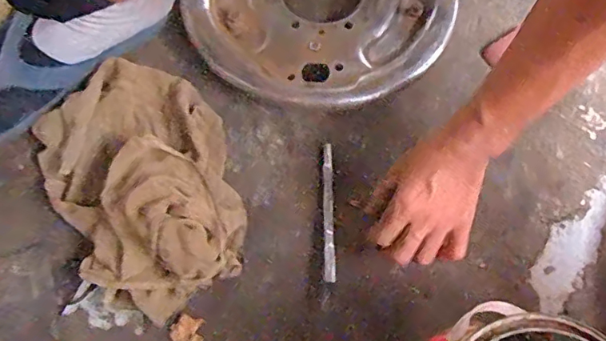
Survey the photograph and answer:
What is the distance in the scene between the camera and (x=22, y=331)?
493mm

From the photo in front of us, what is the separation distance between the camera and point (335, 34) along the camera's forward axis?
1.770ft

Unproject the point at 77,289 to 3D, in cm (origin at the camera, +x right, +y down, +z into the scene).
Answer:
(-20.5, 10.8, 50.4)

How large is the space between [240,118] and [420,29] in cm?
22.0

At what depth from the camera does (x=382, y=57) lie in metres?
0.53

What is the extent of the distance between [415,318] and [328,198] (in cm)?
14.1

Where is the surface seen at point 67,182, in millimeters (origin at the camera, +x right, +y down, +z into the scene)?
(-226, 10, 524)

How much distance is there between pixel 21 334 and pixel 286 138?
29.5cm

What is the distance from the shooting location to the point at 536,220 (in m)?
0.50

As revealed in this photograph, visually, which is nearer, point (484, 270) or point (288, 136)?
point (484, 270)

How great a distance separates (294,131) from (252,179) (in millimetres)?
69

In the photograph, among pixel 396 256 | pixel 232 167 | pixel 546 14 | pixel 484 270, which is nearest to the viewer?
pixel 546 14

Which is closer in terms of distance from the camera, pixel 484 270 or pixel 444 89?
pixel 484 270

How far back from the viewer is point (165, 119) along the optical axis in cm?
53.3

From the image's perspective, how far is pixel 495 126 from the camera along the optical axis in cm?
37.0

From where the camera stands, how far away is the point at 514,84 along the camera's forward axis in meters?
0.35

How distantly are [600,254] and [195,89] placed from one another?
1.472 ft

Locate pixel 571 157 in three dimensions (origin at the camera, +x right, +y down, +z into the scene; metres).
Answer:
(0.290, -0.014, 0.518)

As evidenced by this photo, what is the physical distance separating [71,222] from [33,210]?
39 millimetres

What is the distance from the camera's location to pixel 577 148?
519mm

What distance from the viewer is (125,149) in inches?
19.41

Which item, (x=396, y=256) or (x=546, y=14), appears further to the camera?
(x=396, y=256)

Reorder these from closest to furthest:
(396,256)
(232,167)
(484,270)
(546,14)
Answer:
(546,14) → (396,256) → (484,270) → (232,167)
